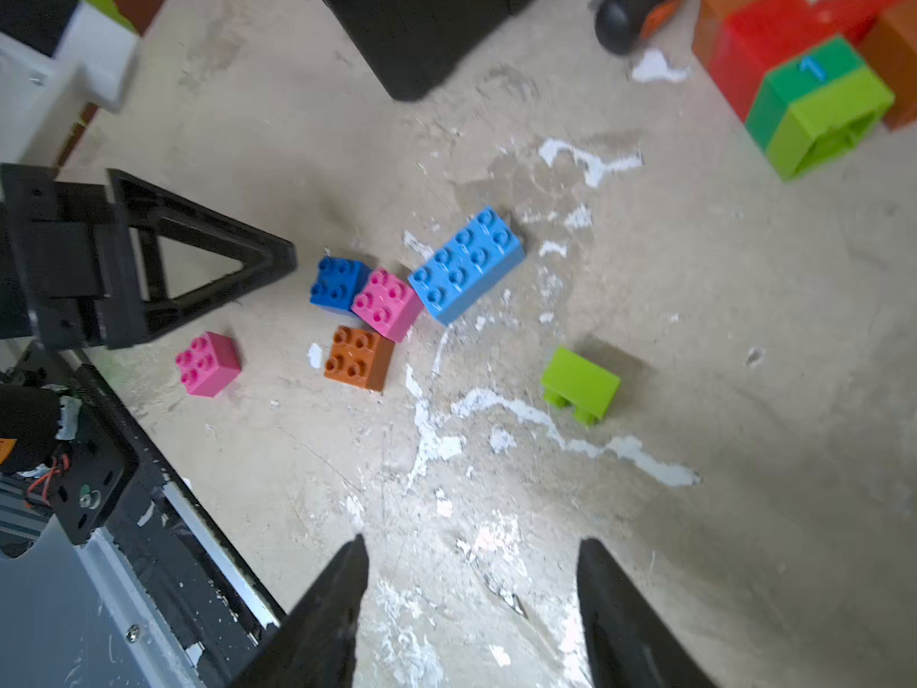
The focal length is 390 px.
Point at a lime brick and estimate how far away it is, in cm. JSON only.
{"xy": [577, 383], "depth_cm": 17.6}
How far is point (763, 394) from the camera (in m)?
0.179
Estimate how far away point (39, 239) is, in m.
0.143
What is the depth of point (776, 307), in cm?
18.5
